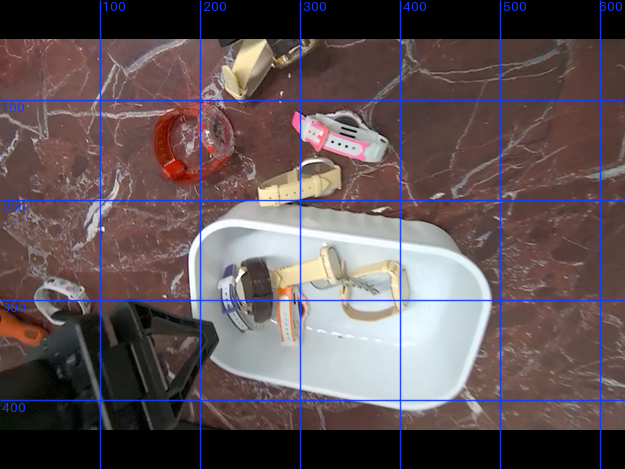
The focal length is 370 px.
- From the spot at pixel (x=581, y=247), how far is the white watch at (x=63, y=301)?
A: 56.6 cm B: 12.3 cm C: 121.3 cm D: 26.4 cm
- A
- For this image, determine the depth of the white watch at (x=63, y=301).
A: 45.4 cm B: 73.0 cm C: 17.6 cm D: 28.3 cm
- A
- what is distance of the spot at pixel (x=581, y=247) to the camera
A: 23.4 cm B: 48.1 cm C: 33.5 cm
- C
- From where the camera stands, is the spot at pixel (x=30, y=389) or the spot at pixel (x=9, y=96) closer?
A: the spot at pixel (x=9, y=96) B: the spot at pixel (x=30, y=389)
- B
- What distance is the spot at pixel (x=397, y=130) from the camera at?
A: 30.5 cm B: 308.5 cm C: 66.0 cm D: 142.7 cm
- A
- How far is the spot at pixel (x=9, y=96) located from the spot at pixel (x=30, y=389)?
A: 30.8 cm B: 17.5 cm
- A
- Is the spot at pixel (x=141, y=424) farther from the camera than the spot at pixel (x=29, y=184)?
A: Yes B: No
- B
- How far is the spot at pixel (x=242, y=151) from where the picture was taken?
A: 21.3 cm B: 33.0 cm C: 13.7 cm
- B
